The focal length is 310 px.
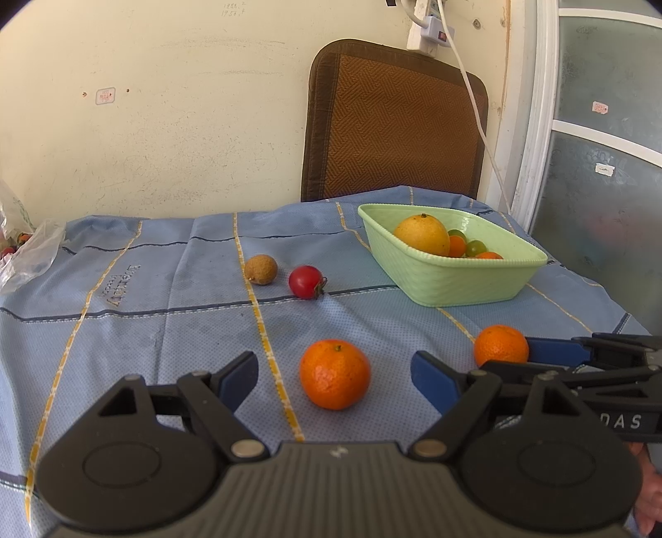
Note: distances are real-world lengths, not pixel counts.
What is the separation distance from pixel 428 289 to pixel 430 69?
0.419 metres

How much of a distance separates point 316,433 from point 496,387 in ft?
0.314

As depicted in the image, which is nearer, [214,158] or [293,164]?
[214,158]

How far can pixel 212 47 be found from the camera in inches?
12.56

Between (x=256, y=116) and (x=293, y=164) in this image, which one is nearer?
(x=256, y=116)

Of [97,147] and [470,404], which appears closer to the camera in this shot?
[470,404]

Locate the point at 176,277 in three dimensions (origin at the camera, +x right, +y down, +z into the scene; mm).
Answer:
(-154, -7, 266)

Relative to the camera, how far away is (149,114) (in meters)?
0.336

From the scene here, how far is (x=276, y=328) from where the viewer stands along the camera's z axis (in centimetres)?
21.7

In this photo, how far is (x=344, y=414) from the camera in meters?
0.157

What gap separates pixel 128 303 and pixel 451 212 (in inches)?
15.43

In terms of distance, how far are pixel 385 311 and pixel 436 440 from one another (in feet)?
0.616

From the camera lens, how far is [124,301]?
0.723 ft

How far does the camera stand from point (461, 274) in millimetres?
234

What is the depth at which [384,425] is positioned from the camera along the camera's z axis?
152 mm

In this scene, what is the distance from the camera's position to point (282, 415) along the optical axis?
0.151 m

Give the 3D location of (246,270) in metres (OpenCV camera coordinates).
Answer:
(-0.080, -0.012, 0.261)
